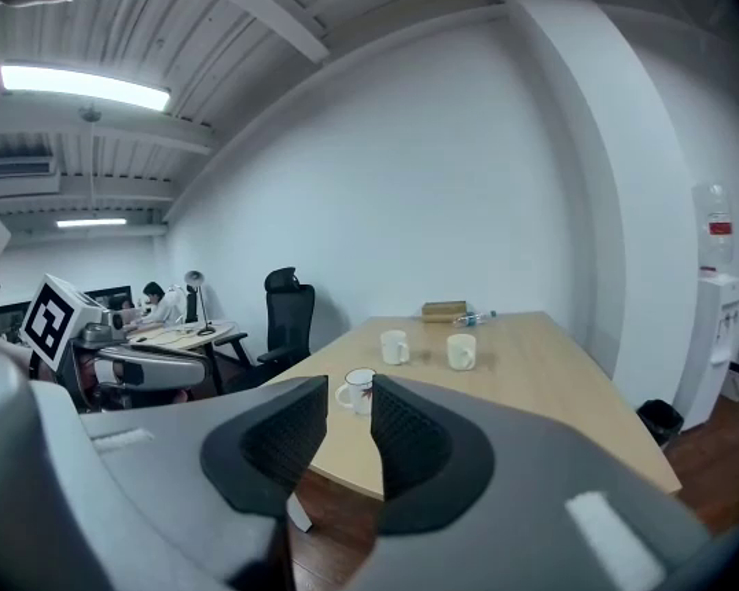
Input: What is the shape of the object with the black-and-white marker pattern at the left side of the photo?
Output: A cube
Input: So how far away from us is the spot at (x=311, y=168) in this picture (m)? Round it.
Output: 1.30 m
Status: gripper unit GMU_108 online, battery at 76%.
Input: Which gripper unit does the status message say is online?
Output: The status message says gripper unit GMU_108 is online.
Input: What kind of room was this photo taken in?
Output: An office
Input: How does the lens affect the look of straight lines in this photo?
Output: The wide-angle lens makes straight lines look curved, especially toward the edges.
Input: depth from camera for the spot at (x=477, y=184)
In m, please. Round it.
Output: 0.91 m
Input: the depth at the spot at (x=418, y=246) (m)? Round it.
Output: 1.13 m
